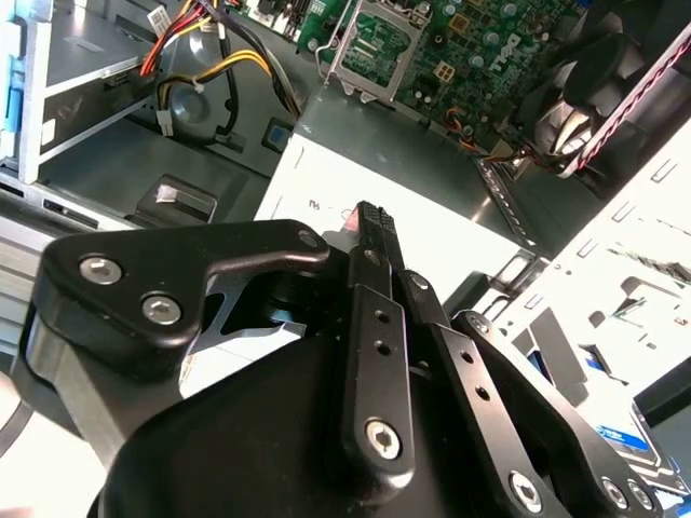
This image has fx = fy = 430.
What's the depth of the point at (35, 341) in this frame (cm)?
7.4 centimetres
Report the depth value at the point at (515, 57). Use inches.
11.6 inches
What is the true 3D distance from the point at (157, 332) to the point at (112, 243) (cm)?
2.4 centimetres
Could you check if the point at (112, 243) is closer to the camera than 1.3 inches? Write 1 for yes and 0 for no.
0
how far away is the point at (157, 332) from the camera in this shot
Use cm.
6.8 centimetres
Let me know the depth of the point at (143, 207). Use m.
0.216 metres
